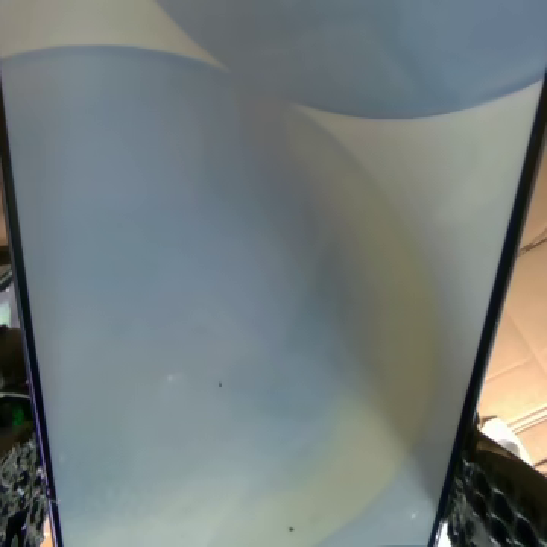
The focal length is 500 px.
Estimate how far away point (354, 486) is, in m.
0.088
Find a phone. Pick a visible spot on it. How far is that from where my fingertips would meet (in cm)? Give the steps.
Where the fingertips would meet: at (251, 448), depth: about 9.5 cm
Phone: at (271, 152), depth: about 7.0 cm
Ahead = object depth - fingertip depth = 7.0 - 9.5 = -2.5 cm
Right of the fingertips: about 0.3 cm
Down from the fingertips: about -5.1 cm
Distance = sqrt(ahead^2 + right^2 + down^2) = sqrt((-2.5)^2 + 0.3^2 + (-5.1)^2) = 5.7 cm
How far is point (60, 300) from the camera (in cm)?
7.8
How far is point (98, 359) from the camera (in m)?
0.081
